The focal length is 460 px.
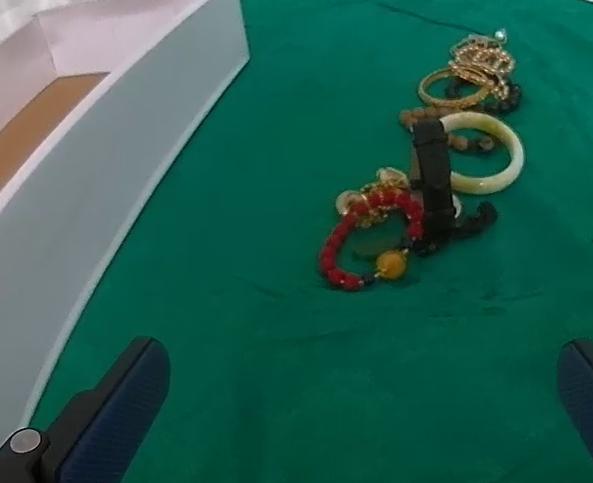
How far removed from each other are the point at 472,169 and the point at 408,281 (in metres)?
0.114

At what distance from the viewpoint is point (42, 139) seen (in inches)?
17.00

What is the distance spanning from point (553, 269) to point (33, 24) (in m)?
0.589

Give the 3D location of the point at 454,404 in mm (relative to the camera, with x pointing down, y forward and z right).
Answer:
(81, 206, 74)

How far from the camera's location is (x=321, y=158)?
347 millimetres

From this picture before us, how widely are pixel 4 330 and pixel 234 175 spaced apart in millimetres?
201

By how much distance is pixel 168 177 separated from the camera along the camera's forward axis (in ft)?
1.163

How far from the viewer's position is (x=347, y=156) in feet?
1.138

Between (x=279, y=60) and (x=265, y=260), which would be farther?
(x=279, y=60)

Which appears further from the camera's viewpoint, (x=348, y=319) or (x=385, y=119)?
(x=385, y=119)

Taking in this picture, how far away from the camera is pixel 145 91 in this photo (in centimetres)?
31.5

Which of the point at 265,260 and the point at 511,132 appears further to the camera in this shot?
the point at 511,132

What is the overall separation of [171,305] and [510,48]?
17.22 inches

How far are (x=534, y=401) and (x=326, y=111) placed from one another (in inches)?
11.38

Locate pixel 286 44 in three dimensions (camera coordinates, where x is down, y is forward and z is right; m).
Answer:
(-0.225, 0.500, -0.016)

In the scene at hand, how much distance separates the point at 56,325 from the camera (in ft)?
0.842

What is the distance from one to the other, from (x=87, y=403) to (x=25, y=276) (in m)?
0.189

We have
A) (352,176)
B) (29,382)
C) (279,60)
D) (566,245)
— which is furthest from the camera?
(279,60)

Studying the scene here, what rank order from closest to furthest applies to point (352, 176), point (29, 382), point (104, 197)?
point (29, 382), point (104, 197), point (352, 176)

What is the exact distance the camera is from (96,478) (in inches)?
2.83

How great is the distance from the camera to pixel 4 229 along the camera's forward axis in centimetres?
21.2

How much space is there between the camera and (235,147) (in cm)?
37.1

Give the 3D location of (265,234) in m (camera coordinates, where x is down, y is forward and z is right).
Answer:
(-0.004, 0.300, -0.020)
